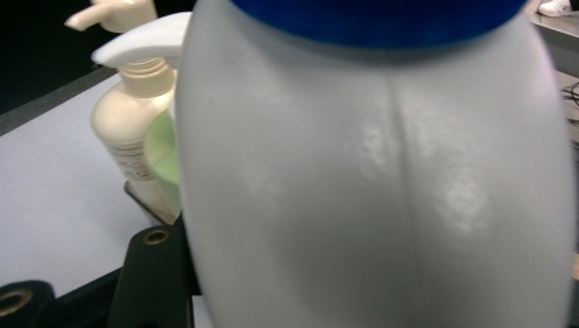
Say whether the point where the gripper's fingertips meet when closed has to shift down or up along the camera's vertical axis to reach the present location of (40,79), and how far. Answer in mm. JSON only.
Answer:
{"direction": "up", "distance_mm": 344}

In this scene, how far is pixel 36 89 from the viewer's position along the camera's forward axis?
3.934 ft

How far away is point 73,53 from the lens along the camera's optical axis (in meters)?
1.23

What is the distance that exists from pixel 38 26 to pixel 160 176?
53.10 inches

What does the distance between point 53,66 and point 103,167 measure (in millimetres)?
1148

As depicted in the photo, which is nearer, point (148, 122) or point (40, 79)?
point (148, 122)

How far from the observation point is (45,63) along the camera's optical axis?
46.07 inches

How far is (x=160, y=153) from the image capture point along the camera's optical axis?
18.1 centimetres

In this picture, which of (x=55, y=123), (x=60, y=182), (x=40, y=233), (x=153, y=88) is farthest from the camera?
(x=55, y=123)

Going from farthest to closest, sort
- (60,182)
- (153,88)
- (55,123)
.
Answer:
(55,123) → (60,182) → (153,88)

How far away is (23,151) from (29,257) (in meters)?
0.17

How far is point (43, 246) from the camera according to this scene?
0.33 meters

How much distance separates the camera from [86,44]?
125.2cm

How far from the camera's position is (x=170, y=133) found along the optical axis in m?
0.19

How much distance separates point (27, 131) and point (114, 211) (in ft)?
0.66

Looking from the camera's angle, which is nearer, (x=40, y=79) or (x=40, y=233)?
(x=40, y=233)

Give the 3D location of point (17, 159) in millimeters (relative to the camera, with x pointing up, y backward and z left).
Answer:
(6, -392, 361)

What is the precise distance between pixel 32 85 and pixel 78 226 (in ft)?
3.97

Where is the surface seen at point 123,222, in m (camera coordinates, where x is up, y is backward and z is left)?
(-0.069, -0.349, 0.195)

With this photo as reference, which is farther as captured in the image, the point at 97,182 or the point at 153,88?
the point at 97,182

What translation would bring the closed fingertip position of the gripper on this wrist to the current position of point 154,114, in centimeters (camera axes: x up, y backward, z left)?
(4.1, -9.5, 10.3)

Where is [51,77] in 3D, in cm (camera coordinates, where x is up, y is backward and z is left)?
(35.7, -121.7, 98.3)

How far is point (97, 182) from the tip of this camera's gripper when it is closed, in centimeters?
36.8

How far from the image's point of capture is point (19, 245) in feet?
1.07

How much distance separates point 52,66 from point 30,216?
3.834 ft

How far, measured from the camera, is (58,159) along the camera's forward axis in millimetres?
396
